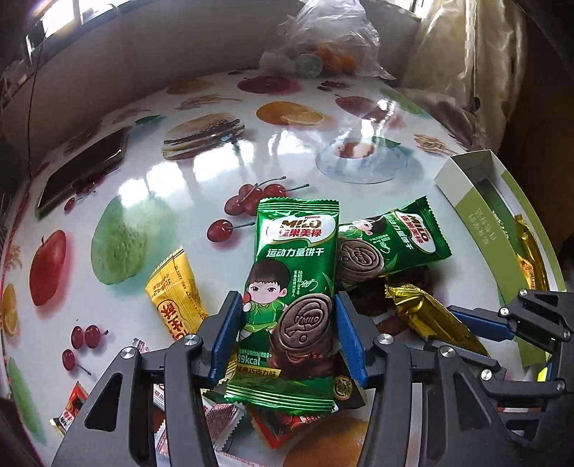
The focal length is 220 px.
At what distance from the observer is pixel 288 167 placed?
0.182 m

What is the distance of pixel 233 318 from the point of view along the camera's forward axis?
0.093m

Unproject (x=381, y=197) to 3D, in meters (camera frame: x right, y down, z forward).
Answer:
(0.081, -0.038, 0.173)

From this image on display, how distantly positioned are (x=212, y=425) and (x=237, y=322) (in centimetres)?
6.1

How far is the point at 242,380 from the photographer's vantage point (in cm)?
8.6

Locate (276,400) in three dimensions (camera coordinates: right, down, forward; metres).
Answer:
(-0.004, 0.070, 0.080)

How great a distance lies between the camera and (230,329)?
0.290 feet

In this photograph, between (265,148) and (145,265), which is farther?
(265,148)

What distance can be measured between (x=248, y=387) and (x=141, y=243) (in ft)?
0.412

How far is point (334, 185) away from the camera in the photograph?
175 millimetres

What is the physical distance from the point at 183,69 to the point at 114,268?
1.252 feet

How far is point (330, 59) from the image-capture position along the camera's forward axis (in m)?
0.284

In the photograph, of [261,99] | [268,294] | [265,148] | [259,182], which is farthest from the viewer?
[261,99]

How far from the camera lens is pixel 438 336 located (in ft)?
0.335

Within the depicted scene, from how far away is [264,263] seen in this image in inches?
4.31

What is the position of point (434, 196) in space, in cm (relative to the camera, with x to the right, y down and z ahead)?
(14.7, -4.5, 18.0)

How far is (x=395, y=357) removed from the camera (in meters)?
0.063

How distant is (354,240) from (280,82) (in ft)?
0.968

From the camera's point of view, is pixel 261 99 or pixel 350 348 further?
pixel 261 99

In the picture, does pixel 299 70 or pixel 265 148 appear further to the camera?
pixel 299 70

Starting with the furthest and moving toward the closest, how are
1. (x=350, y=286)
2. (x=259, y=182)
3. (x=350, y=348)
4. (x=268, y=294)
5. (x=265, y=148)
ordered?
(x=265, y=148)
(x=259, y=182)
(x=350, y=286)
(x=268, y=294)
(x=350, y=348)

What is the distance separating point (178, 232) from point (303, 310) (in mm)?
106

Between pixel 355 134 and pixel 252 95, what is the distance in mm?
153
